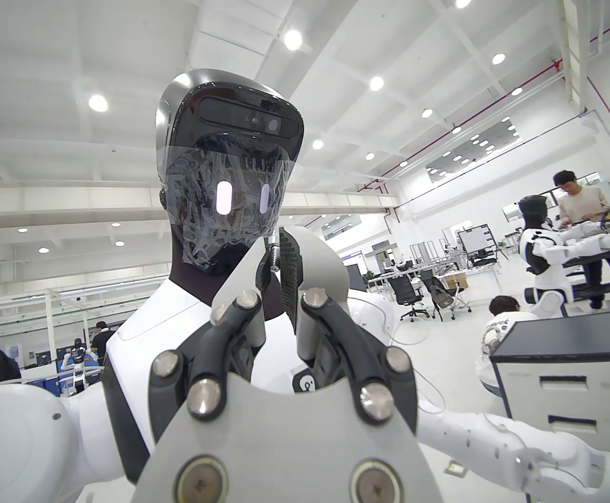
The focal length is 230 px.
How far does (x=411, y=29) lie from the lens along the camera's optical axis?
296.7 cm

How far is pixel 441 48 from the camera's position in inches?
130.13

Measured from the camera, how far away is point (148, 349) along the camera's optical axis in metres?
0.22

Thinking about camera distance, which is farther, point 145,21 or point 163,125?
point 145,21

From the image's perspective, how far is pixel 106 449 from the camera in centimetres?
18.5

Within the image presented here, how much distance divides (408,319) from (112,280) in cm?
649.8

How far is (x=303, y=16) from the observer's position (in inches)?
103.98

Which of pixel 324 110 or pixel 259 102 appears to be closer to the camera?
pixel 259 102

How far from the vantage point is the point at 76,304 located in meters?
5.03

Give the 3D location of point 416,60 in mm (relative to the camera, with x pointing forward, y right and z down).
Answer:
(3419, 1949, -2867)

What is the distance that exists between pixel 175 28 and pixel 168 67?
0.48 metres

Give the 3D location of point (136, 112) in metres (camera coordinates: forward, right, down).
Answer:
(3.224, -2.280, -1.858)

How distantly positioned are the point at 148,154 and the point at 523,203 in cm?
485.0

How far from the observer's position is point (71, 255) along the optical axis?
17.029 ft

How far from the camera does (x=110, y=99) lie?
9.732 feet

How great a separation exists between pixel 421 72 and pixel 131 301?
7662 mm

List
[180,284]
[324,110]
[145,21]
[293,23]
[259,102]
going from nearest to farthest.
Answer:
[259,102] < [180,284] < [145,21] < [293,23] < [324,110]

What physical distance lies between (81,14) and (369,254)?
6.40 metres

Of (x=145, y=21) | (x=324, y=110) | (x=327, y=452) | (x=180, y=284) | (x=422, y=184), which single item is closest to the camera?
(x=327, y=452)

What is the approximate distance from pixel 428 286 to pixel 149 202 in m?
4.90

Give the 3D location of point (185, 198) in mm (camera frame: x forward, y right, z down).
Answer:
(240, -114, -44)

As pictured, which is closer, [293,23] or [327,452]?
[327,452]

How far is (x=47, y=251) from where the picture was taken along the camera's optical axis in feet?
15.82
